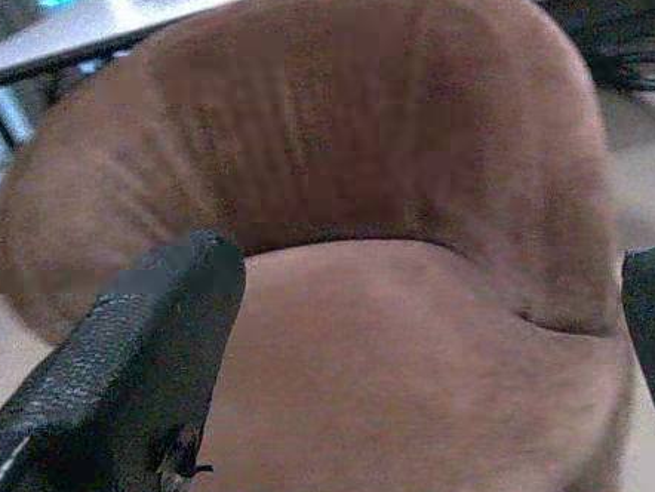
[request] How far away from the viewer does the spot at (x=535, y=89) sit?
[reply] Approximately 59.1 centimeters.
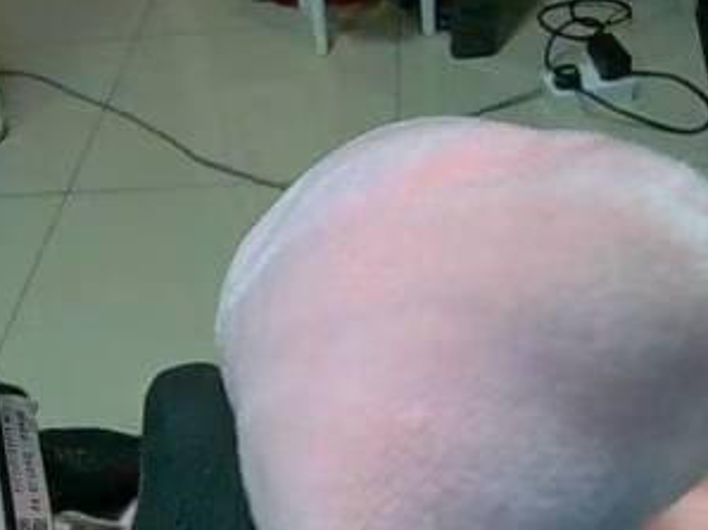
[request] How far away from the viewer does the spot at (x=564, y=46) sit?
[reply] Approximately 162.1 centimeters.
